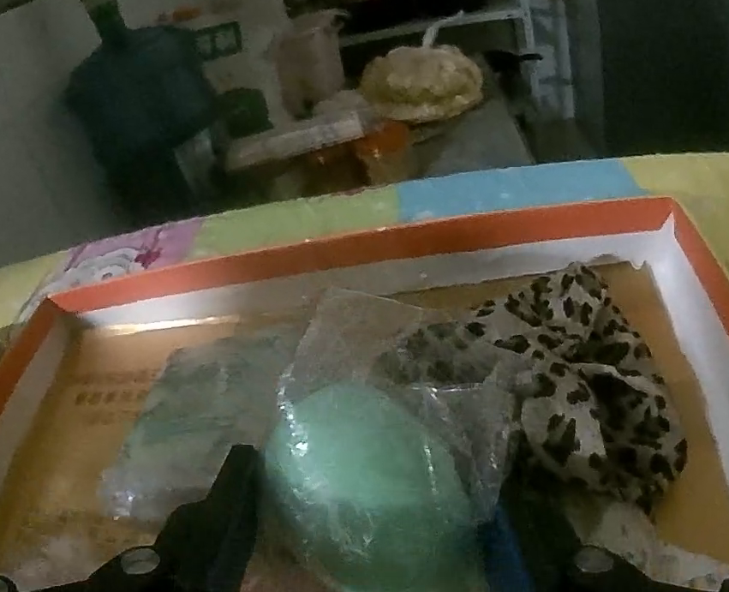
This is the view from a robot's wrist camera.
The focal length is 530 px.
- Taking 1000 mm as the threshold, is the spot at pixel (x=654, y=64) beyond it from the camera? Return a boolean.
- True
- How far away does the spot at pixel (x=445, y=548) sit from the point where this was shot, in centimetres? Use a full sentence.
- The distance between the lens and the spot at pixel (x=445, y=548) is 9.2 cm.
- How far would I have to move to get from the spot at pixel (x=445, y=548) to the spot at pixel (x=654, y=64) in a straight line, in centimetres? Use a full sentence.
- Measured point to point, the spot at pixel (x=445, y=548) and the spot at pixel (x=654, y=64) are 180.1 cm apart.
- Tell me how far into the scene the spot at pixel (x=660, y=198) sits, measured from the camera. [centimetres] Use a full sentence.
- The spot at pixel (x=660, y=198) appears at a camera distance of 17.4 cm.
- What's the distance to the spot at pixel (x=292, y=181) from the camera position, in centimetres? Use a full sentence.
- Seen from the camera, the spot at pixel (x=292, y=181) lies at a depth of 89.8 cm.
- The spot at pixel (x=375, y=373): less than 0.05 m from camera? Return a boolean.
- False
